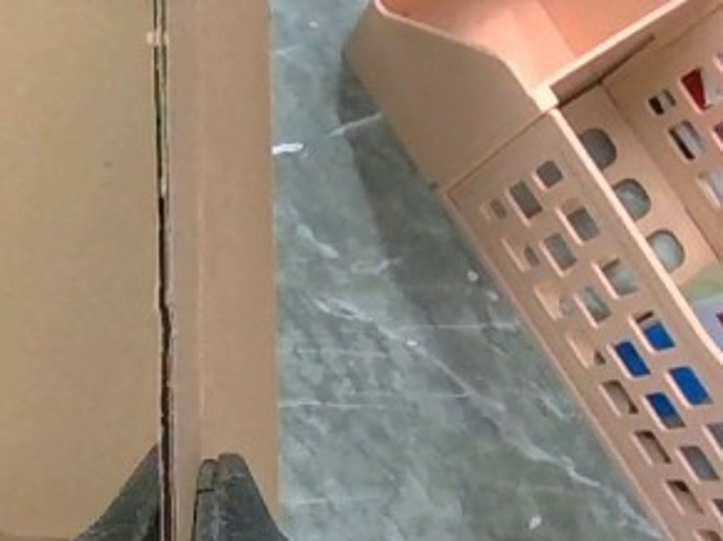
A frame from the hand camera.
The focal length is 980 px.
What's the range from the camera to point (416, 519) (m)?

0.350

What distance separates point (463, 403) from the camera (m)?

0.364

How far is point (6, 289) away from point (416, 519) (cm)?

16.5

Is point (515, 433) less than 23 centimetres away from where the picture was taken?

no

